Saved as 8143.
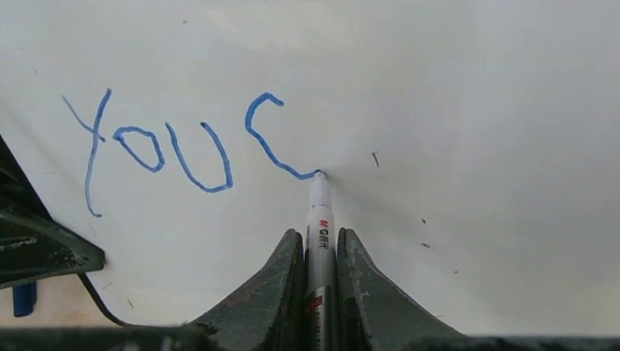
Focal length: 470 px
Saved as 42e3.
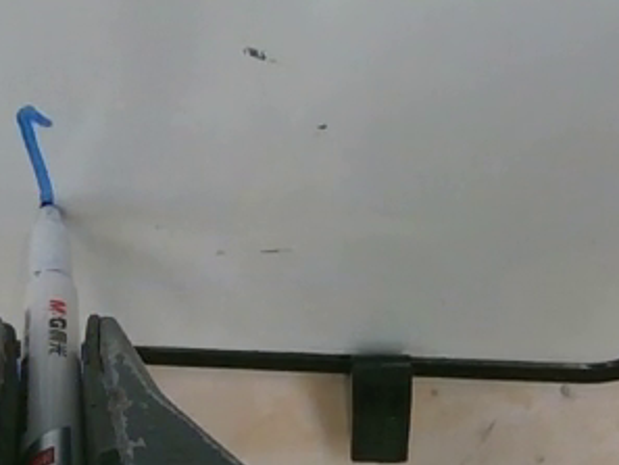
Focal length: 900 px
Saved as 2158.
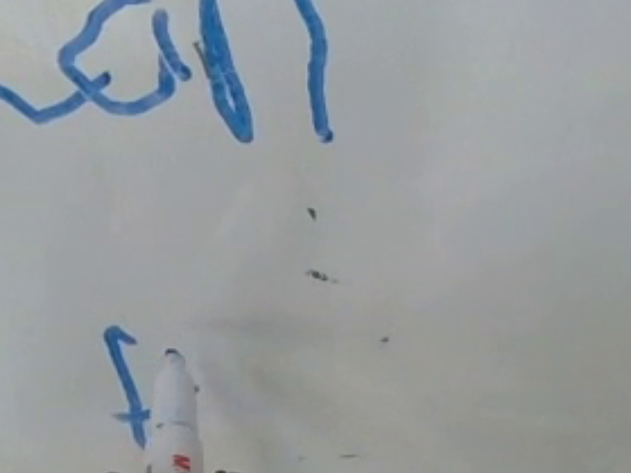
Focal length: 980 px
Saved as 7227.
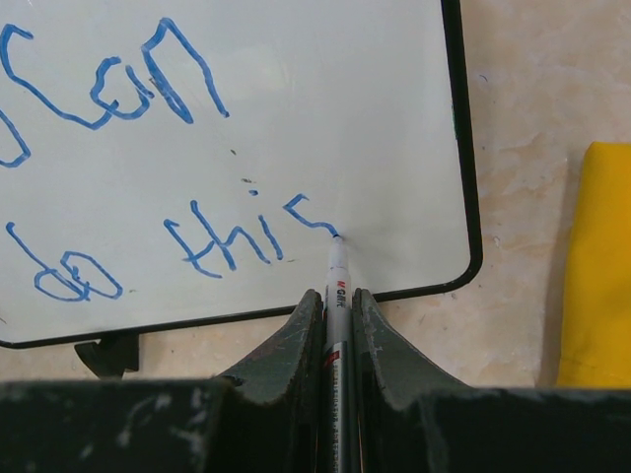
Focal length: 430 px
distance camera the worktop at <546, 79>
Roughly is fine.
About 25 centimeters from the camera.
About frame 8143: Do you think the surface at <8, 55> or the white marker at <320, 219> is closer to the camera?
Pretty sure it's the white marker at <320, 219>.
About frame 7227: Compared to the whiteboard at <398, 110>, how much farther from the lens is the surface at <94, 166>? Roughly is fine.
3 centimeters behind.
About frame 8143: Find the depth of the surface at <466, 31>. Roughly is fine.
Maybe 15 centimeters.
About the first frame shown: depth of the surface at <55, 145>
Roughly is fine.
It's 23 centimeters away.
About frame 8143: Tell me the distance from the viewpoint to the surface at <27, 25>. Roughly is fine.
I'd say 19 centimeters.
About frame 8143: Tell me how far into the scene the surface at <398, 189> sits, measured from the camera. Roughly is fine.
19 centimeters or so.
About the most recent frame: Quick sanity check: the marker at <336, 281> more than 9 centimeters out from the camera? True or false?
True.
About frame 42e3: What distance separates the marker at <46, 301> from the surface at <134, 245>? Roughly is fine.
I get 5 centimeters.
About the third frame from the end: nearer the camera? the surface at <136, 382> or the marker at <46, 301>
That would be the surface at <136, 382>.
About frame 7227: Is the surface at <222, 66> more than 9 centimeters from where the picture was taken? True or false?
True.
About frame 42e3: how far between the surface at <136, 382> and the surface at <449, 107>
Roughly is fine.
Roughly 9 centimeters in a straight line.
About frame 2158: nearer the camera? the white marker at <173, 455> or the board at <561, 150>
The white marker is closest.
